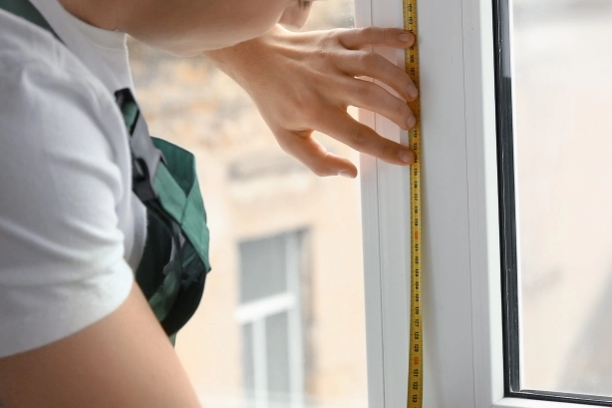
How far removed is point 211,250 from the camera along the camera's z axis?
4.82 ft

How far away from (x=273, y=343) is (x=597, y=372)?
17.1 inches

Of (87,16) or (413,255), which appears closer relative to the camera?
(87,16)

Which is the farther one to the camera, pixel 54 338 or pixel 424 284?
pixel 424 284

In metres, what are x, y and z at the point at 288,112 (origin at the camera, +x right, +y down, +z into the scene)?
(-0.02, -0.09, 1.15)

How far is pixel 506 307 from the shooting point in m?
1.15

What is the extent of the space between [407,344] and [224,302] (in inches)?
12.8

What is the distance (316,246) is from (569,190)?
357mm

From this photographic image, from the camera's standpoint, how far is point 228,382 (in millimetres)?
1417

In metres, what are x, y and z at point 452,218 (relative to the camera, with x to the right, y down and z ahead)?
(0.15, 0.02, 1.14)

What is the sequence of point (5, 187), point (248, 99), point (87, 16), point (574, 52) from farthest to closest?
point (248, 99) → point (574, 52) → point (87, 16) → point (5, 187)

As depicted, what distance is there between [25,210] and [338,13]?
0.62 metres

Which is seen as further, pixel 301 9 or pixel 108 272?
pixel 301 9

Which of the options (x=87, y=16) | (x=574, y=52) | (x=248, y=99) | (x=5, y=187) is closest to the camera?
(x=5, y=187)

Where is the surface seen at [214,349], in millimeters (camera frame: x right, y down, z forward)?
(-111, 180, 1428)

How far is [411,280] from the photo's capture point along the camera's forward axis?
117cm

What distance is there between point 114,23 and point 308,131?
34 cm

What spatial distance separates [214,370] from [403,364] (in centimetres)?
31

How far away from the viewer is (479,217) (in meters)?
1.13

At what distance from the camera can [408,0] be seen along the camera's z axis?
112cm

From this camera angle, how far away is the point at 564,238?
1135mm

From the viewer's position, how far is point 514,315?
1.16 m

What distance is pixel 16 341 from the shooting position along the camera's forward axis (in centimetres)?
72
